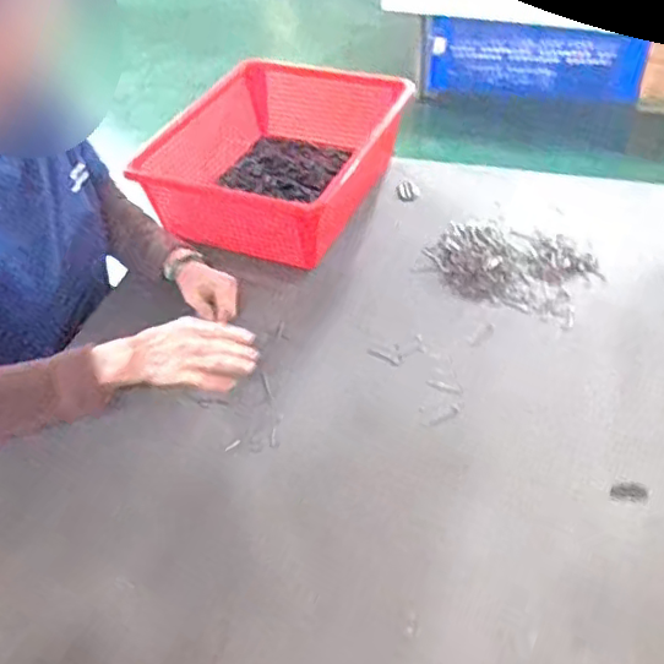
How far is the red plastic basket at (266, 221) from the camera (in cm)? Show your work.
Edge pixels: (125, 174), (414, 86)
Physical span ≈ 46.6 cm
Apparent span = sqrt((414 - 125)^2 + (174 - 86)^2) = 302 px
Focal length ≈ 700 px
Distance from the camera = focal length * physical span / apparent span = 700 * 46.6 / 302 = 108.0 cm
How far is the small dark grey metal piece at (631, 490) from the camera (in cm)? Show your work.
Edge pixels: (610, 489), (648, 493)
Physical span ≈ 3.9 cm
Apparent span = sqrt((648 - 610)^2 + (493 - 489)^2) = 38 px
Distance from the camera = focal length * physical span / apparent span = 700 * 3.9 / 38 = 71.8 cm
